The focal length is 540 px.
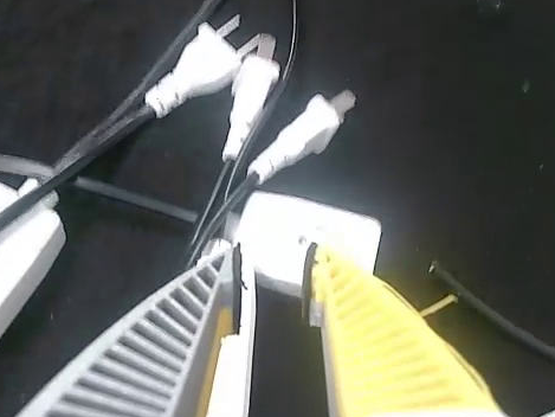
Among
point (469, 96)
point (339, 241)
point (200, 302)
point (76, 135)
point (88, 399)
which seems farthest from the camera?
point (469, 96)

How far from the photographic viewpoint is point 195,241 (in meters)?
0.190

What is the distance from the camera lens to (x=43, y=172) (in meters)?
0.195

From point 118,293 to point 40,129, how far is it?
7.3cm

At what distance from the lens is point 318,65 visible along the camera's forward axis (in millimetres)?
238

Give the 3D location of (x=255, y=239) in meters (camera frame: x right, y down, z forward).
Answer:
(-0.008, 0.011, 0.184)

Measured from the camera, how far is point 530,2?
0.902ft

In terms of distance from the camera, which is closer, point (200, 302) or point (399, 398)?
point (399, 398)

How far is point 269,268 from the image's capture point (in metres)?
0.181

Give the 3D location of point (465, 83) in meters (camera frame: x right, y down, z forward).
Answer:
(0.088, -0.058, 0.248)

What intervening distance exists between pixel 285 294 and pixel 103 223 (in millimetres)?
70

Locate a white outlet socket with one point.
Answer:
(307, 244)

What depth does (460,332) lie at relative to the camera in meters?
0.203

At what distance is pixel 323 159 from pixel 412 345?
0.132 meters

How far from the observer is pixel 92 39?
0.747 ft

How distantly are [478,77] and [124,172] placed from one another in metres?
0.166

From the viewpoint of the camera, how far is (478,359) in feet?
0.656

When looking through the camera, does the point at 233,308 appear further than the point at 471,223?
No
